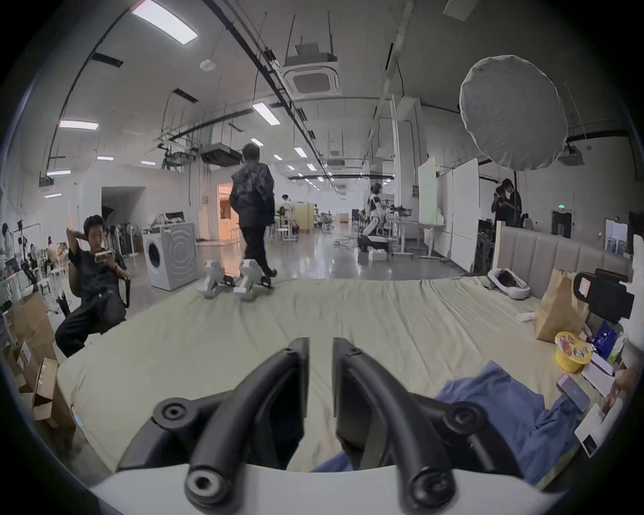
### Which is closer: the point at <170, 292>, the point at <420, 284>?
point at <420, 284>

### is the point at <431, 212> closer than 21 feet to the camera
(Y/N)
Y

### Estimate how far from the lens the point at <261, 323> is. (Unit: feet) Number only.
2.1

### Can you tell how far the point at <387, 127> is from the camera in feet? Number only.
18.2

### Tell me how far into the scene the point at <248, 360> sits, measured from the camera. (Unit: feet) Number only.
1.4

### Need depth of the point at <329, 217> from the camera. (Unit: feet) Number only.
22.3

